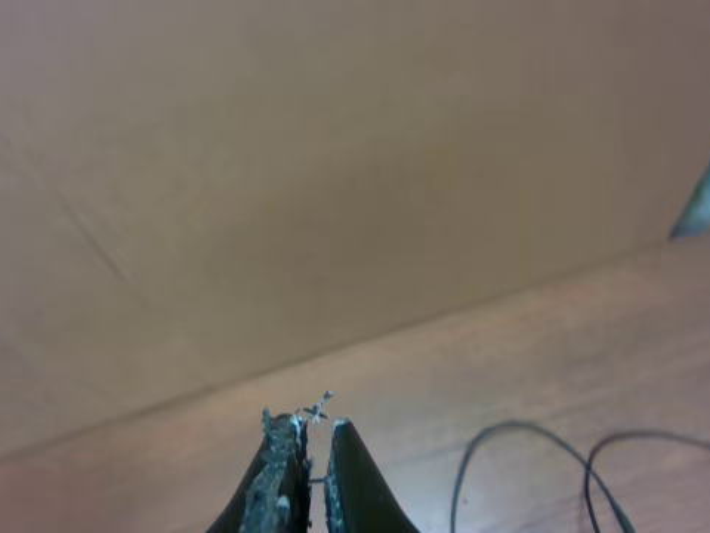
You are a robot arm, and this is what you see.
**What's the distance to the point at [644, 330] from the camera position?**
60.8 cm

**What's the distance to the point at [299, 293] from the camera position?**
56.3 cm

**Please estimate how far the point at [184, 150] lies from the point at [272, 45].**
11.3 cm

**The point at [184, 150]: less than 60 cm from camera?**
yes

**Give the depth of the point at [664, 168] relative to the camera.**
57.3 cm

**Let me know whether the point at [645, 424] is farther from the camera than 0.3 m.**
yes

